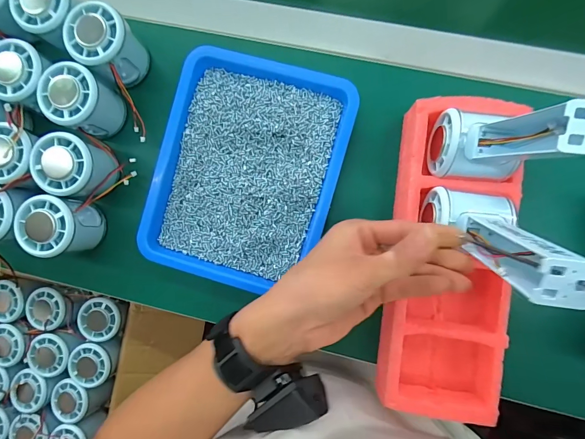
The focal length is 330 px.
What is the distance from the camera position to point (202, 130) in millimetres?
331

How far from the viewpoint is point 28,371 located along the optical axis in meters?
0.425

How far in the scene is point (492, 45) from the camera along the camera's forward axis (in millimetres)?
351

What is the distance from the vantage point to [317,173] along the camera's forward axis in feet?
1.048

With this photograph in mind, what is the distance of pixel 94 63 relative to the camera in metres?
0.299

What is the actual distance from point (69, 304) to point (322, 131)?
1.319 feet

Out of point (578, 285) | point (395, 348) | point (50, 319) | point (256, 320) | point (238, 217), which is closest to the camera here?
point (578, 285)

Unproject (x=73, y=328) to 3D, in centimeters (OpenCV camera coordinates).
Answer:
(-29.1, 14.5, 42.2)

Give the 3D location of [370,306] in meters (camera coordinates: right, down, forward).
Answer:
(0.062, 0.070, 0.266)

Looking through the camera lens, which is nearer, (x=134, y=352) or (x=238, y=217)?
(x=238, y=217)

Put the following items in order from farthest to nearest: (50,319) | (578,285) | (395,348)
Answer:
(50,319), (395,348), (578,285)

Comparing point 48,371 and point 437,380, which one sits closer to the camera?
point 437,380

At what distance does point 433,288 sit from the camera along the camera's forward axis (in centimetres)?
24.7

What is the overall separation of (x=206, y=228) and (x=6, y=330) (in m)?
0.337

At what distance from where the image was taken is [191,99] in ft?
1.082

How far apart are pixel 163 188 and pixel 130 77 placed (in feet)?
0.387

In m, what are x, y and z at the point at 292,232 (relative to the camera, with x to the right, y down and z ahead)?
(0.000, 0.013, 0.332)

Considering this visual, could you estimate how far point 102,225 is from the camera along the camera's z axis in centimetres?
33.8

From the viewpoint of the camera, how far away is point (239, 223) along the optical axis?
1.082 feet

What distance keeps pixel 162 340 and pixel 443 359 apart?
34.6 centimetres

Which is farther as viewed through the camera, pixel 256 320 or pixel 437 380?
pixel 437 380

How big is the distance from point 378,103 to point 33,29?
34.1cm
